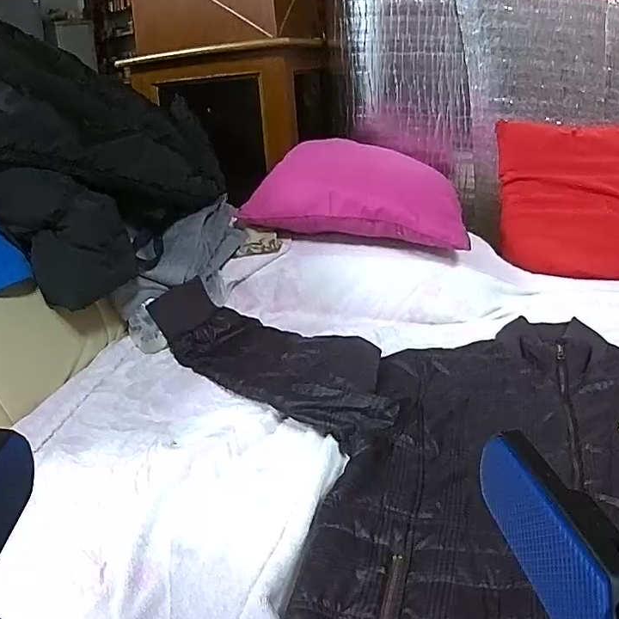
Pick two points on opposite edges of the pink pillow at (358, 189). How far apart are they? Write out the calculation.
Actual size ≈ 35.2 cm
Endpoints: (263, 179), (459, 201)
Size in the image = √((459 − 263)² + (201 − 179)²) = 197 px
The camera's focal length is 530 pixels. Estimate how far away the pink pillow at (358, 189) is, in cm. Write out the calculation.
Distance = focal length × actual size ÷ size in the image = 530 × 35.2 ÷ 197 = 94.7 cm
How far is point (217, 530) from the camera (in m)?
0.46
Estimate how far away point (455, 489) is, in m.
0.45
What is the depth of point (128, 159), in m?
0.78
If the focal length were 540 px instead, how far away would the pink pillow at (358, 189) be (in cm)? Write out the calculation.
Distance = focal length × actual size ÷ size in the image = 540 × 35.2 ÷ 197 = 96.5 cm
